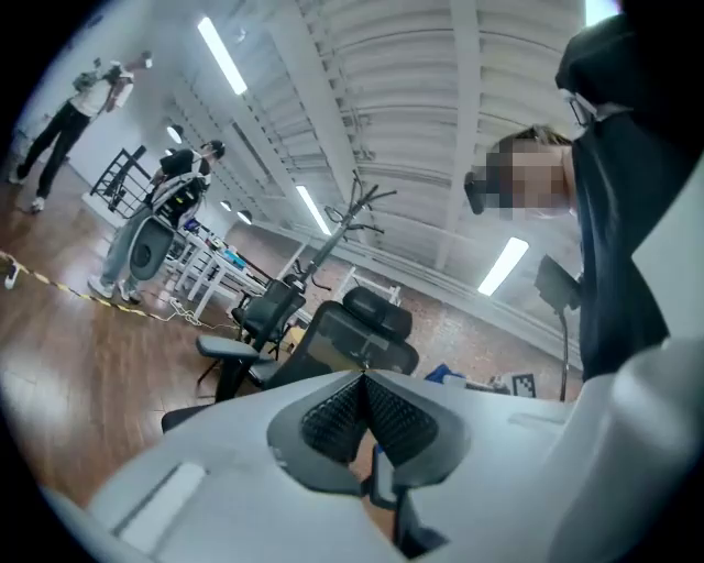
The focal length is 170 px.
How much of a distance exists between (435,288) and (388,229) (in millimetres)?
1505

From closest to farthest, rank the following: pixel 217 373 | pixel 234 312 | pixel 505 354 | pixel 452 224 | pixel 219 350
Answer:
pixel 219 350 < pixel 217 373 < pixel 234 312 < pixel 452 224 < pixel 505 354

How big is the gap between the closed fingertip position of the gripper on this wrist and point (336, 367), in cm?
62.4

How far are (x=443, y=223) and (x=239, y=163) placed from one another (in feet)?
16.367

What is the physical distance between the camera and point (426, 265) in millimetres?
3436

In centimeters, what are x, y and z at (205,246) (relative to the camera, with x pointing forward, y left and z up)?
(182.4, 215.2, 53.0)

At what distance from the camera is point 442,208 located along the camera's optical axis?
2.096 m

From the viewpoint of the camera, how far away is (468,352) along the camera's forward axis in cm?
249.2

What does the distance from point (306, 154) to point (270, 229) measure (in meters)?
3.250

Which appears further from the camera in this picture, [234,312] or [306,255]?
[306,255]

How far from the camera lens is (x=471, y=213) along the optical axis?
1.861 metres

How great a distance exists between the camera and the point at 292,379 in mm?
606

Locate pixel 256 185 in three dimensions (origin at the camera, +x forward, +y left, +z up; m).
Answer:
(3.894, 2.879, 2.838)

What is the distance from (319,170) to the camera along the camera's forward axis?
2712 mm

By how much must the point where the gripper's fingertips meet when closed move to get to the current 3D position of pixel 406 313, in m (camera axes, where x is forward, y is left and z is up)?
(0.642, -0.220, -0.086)

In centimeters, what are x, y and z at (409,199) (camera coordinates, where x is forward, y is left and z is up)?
(231.8, -79.7, 130.2)

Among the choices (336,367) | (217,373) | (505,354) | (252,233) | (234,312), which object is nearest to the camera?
(336,367)

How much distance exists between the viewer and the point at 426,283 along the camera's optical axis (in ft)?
10.605

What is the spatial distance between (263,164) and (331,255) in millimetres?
2821

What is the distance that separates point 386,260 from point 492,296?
2.148 metres

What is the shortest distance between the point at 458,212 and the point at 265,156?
3742mm

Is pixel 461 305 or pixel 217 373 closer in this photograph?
pixel 217 373

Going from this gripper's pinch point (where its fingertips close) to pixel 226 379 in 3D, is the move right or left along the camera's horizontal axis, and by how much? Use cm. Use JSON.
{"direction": "left", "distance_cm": 45.3}

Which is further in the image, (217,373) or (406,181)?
(406,181)

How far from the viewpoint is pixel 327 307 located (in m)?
0.807

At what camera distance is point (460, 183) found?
1.431m

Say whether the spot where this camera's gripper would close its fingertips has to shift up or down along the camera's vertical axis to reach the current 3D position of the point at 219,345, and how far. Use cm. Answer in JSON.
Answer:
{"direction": "down", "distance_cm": 12.6}
